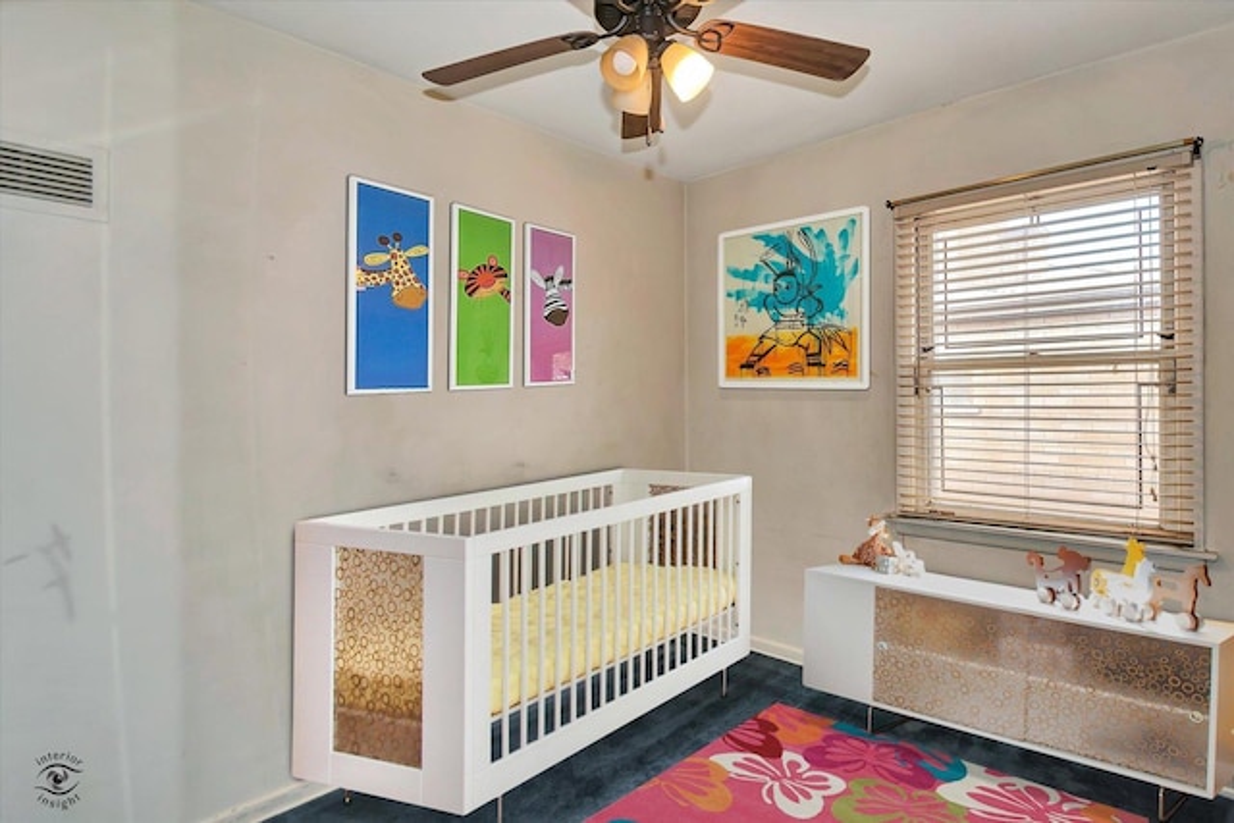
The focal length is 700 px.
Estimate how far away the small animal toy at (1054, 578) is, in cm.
227.7
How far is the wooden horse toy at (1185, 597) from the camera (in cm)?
205.5
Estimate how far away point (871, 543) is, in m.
2.729
